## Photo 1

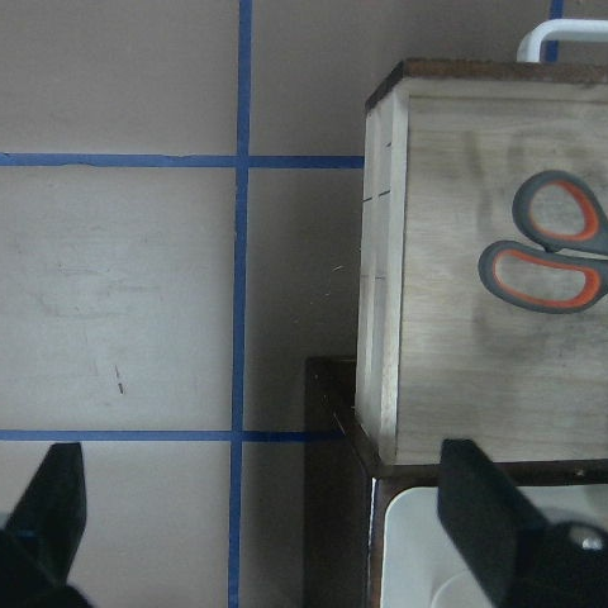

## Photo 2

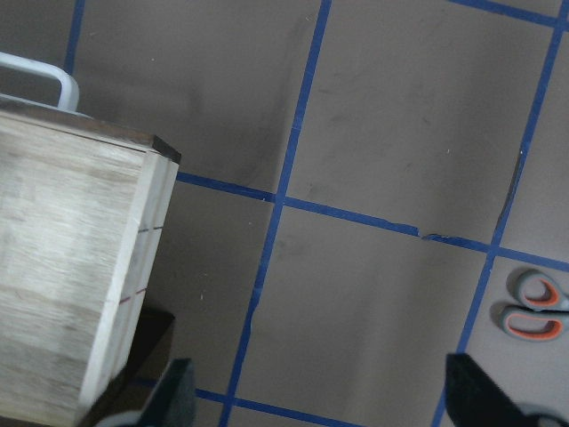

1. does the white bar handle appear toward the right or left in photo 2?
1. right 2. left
2. left
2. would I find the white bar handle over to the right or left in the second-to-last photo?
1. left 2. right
2. right
